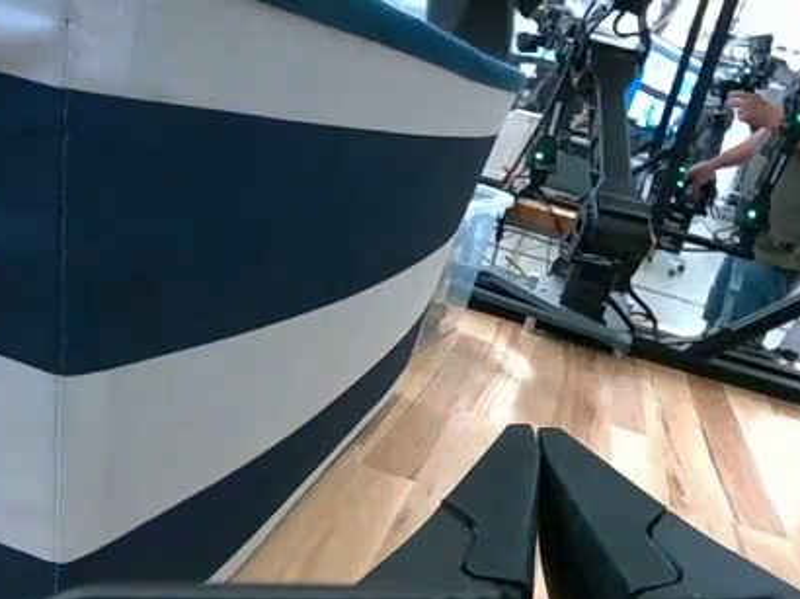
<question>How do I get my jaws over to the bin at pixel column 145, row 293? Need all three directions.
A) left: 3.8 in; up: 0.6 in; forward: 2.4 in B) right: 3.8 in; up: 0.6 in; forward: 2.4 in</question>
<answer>A</answer>
